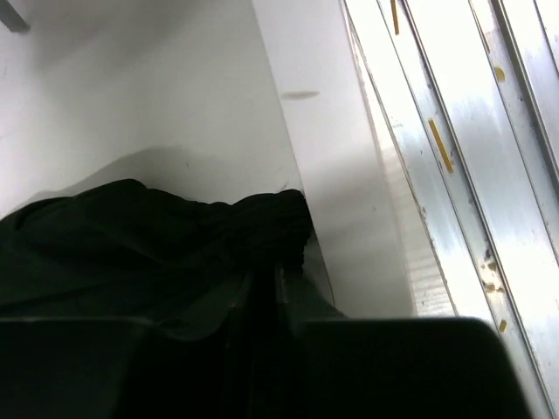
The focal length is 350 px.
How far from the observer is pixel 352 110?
0.388ft

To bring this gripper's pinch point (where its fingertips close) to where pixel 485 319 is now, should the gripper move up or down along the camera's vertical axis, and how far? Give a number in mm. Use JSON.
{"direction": "down", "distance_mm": 27}

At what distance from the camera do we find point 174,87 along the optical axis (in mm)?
156

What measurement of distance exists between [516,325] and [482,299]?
1.8 centimetres

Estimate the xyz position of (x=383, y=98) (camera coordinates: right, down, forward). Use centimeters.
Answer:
(4.0, -4.5, 13.5)

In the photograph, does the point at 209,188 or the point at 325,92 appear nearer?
the point at 325,92

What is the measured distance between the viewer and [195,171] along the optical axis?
0.162 meters

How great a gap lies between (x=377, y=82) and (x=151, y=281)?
13.3 centimetres

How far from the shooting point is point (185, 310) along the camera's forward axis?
0.083m

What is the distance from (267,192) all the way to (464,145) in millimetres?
83

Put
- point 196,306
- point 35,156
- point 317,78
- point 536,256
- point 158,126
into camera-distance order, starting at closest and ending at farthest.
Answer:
point 196,306
point 317,78
point 536,256
point 158,126
point 35,156

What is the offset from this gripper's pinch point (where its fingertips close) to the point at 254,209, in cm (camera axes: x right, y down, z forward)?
(-0.6, -2.0, 0.1)

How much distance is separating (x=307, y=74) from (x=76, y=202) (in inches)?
4.83

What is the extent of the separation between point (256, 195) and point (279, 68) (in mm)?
55

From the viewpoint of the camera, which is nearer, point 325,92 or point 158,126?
point 325,92

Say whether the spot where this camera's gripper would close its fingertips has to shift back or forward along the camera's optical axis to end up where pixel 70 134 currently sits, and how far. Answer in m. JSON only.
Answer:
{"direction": "forward", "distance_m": 0.030}

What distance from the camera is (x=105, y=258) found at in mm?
166

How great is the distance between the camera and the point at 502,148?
5.36 inches

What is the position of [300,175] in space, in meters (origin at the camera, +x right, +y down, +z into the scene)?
(0.007, -0.014, 0.130)

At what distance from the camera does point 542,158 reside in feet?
0.443

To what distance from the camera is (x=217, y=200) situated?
0.162 metres

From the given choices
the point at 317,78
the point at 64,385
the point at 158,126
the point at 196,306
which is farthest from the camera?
the point at 158,126

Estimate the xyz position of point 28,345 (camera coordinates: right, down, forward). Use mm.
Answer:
(-24, 13, 32)

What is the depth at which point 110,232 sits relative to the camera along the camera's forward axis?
0.513ft

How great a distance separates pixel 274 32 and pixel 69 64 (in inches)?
4.52

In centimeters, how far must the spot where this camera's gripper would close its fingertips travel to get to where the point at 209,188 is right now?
4.3

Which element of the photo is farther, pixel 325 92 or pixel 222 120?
pixel 222 120
